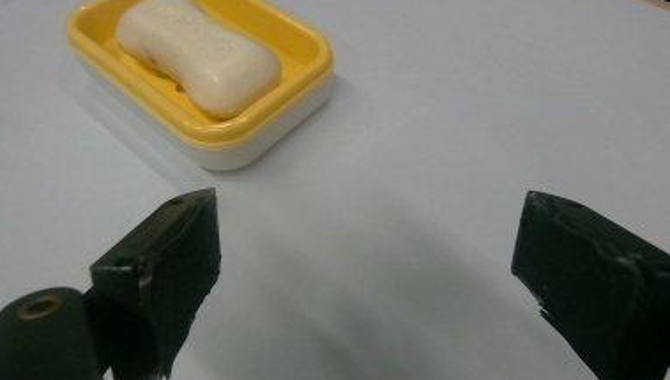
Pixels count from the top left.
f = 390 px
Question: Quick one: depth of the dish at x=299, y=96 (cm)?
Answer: 18.9 cm, roughly.

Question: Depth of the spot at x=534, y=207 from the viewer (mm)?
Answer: Estimated at 86 mm.

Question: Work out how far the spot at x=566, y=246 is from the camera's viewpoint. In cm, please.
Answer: Looks like 7.7 cm.

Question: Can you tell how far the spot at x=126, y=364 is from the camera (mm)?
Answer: 63 mm or so.

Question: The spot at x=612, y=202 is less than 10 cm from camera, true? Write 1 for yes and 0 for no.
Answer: 0

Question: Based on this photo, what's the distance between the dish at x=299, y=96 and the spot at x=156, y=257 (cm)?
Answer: Straight line: 13.9 cm.

